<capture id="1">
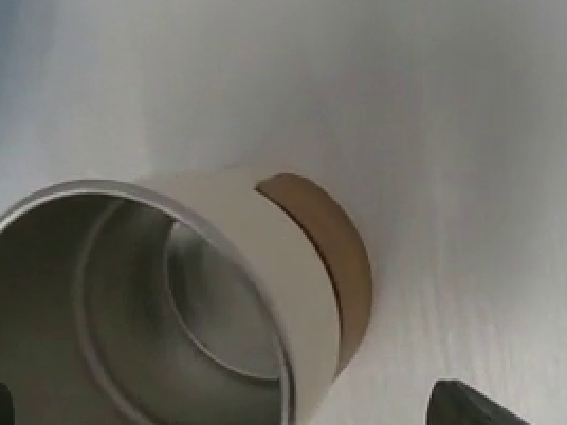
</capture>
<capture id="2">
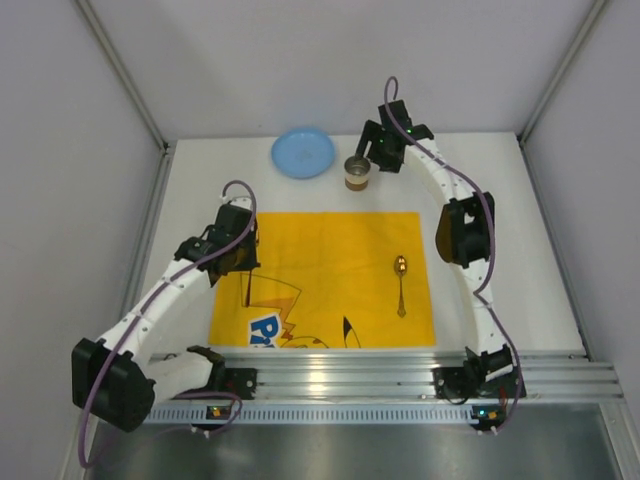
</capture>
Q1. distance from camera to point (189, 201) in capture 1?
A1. 158 mm

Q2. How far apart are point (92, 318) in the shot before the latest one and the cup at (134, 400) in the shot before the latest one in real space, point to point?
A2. 24 mm

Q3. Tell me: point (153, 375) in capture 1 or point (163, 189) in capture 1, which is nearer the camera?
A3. Point (163, 189) in capture 1

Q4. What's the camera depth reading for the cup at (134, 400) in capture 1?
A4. 208 mm

